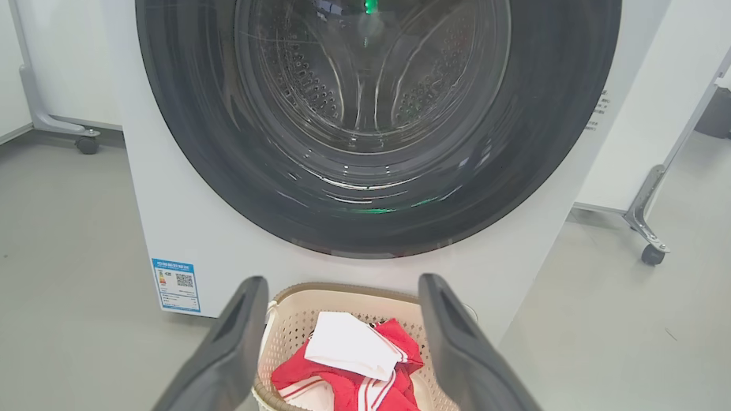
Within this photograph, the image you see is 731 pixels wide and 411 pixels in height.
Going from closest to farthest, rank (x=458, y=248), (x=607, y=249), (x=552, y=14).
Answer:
(x=552, y=14) → (x=458, y=248) → (x=607, y=249)

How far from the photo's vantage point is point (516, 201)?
0.472 metres

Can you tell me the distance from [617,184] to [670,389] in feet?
2.155

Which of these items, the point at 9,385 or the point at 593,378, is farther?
the point at 593,378

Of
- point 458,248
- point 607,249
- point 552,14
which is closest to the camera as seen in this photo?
point 552,14

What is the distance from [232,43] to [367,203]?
0.824 ft

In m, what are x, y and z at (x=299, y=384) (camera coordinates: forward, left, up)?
(0.454, 0.081, -0.223)

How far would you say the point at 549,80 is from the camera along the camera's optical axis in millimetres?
430

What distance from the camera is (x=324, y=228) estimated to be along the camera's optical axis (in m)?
0.521

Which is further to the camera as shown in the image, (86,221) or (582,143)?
(86,221)

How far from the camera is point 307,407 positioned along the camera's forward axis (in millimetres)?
443

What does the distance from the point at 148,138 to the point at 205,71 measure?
12.7 cm

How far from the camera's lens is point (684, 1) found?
3.113ft

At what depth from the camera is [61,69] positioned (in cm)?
96.2

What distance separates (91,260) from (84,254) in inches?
0.75

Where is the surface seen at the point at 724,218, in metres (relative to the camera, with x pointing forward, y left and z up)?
(1.477, -1.336, -0.047)

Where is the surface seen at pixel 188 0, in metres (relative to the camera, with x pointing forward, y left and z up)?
(0.423, 0.192, 0.223)

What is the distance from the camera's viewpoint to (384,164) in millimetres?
535

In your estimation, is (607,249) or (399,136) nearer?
(399,136)

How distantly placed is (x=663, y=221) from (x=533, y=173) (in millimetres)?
1196

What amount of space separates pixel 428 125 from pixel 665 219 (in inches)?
50.05

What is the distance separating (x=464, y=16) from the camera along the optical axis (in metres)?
0.445

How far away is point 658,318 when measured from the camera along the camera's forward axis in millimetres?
877
